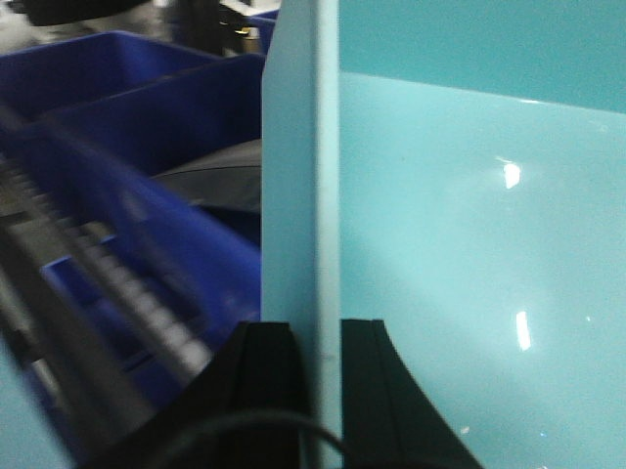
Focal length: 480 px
Euclidean distance point <444, 141> to the carried bin located at <469, 245>	2.0 in
point <309, 44> distance to camera	4.8 in
point <185, 153> farther than the carried bin located at <469, 245> by	20.7 in
z offset point <252, 273> from point <444, 141>	5.5 in
point <545, 66> vs point <277, 96> closest	point <277, 96>
point <469, 368> depth value	7.6 in
